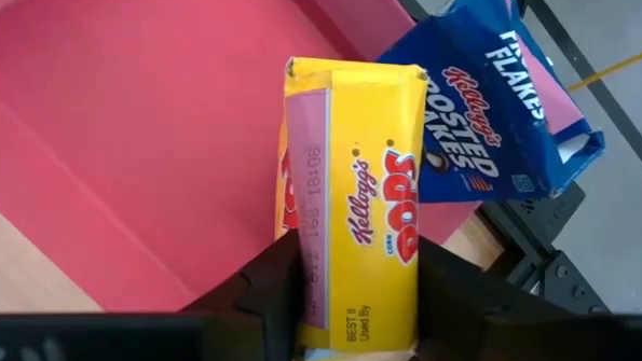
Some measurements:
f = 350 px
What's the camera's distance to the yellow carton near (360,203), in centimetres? Close to 7.7 cm.
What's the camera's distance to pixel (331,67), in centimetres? Close to 8.3 cm.
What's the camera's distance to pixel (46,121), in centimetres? Close to 18.9 cm.
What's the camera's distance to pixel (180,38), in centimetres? Close to 20.7 cm.
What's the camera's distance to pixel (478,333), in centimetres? Close to 6.1 cm.
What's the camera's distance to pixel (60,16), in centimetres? Close to 19.3 cm.
